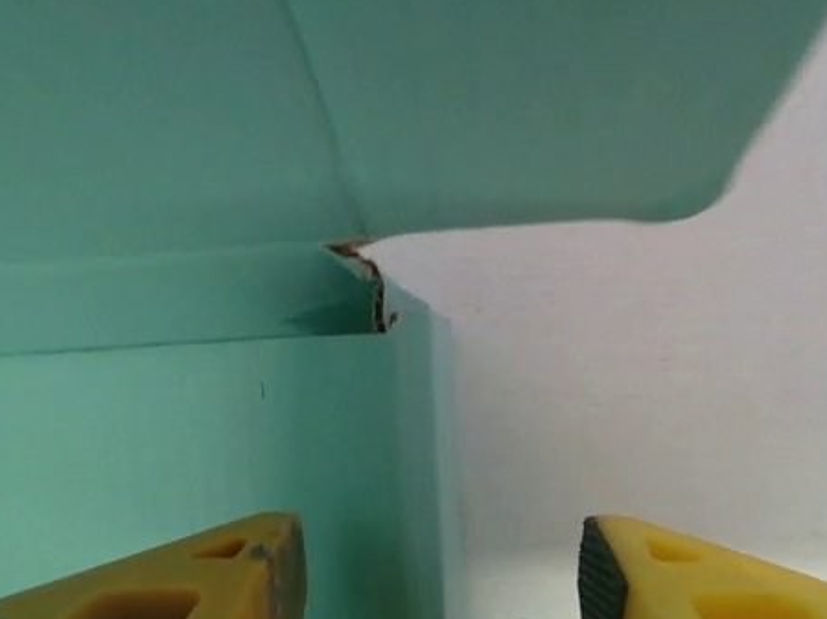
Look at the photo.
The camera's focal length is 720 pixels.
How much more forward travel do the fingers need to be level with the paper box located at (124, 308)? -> 0.049 metres
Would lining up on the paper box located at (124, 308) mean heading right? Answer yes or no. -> No
